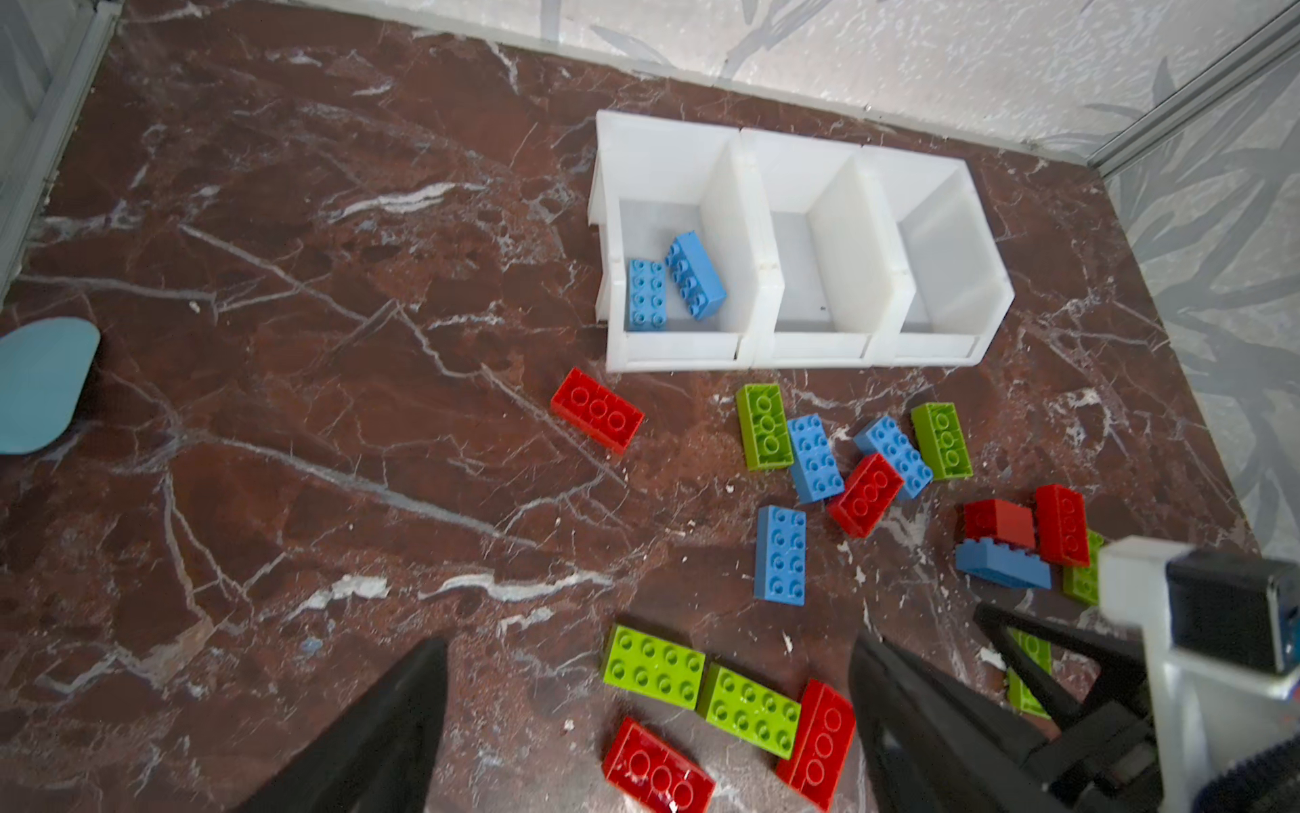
**Question:** With respect to the image's vertical axis, is the green lego @ column 747, row 709 displaced down or up from the blue lego @ column 783, row 526?
**Answer:** down

**Question:** When the blue lego @ column 783, row 526 is moved to the red cube lego @ column 647, row 769, is the motion up or down in the image?
**Answer:** down

